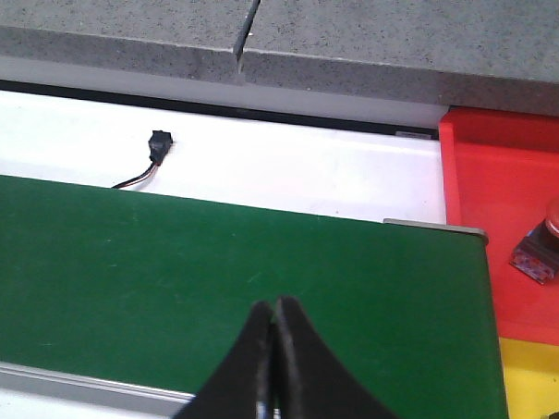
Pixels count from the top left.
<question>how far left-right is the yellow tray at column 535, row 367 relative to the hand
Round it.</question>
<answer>20 centimetres right, more or less.</answer>
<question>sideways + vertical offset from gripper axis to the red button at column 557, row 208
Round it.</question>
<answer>It's 22 centimetres right and 5 centimetres down.</answer>
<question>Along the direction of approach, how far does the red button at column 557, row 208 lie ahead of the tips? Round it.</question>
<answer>It's 24 centimetres.</answer>
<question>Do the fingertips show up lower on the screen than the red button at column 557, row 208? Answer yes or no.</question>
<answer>Yes.</answer>
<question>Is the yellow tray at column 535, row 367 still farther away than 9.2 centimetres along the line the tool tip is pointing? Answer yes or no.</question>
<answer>yes</answer>
